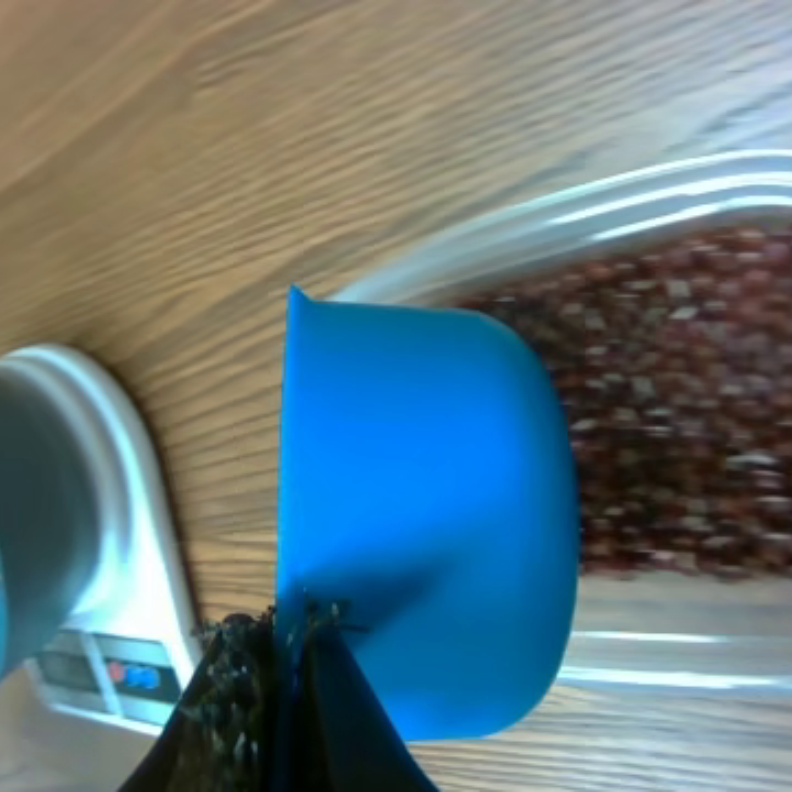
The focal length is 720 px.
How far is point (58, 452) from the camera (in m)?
0.329
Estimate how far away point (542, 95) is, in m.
0.230
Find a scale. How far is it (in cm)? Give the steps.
Location: (115, 667)
Endpoints: (76, 349), (122, 727)
Apparent size = sqrt((122 - 76)^2 + (727 - 349)^2) = 381 px
Real size ≈ 21.7 cm
Depth = focal length * real size / apparent size = 720 * 21.7 / 381 = 41.0 cm
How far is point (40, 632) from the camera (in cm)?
31.8
